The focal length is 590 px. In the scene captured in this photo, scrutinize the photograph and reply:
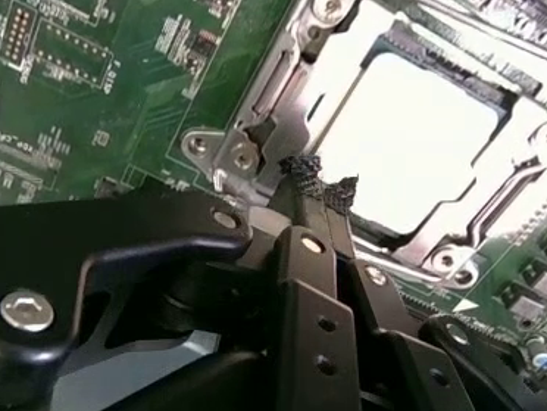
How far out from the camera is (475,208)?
0.169 metres

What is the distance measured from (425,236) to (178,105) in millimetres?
81

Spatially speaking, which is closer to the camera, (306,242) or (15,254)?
(15,254)

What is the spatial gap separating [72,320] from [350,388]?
0.125 ft

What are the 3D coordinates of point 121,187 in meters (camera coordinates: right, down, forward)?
(-0.046, -0.005, 0.175)

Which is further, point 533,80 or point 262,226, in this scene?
point 533,80

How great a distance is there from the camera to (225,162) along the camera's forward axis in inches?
6.51

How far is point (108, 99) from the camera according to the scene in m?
0.162

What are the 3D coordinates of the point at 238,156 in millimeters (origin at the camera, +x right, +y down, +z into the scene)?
(-10, -13, 163)

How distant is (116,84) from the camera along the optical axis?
0.160m

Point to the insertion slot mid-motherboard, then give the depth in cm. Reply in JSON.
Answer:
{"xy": [75, 12], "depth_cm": 15.1}

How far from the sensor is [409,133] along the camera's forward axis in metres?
0.156

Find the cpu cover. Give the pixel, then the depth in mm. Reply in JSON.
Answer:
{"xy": [310, 58], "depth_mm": 152}

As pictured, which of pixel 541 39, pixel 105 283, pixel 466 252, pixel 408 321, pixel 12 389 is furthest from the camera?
pixel 466 252

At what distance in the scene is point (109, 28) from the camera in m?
0.153

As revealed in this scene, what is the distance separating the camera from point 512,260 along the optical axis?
18.5cm

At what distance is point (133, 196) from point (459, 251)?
0.360 ft

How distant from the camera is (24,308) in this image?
7.1cm
